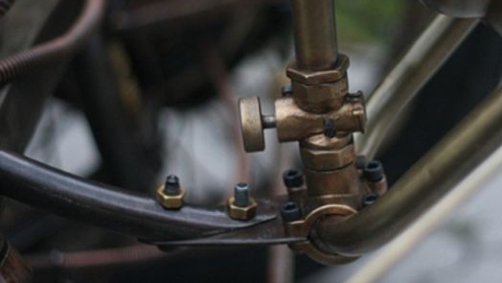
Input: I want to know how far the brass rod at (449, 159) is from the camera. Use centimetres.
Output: 82.3 centimetres.
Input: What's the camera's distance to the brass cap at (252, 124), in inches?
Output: Approximately 34.8 inches.
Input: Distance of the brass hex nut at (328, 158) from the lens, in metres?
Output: It's about 0.889 metres away.
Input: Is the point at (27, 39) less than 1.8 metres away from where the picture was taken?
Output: yes
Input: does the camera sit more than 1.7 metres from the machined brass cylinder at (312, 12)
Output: no
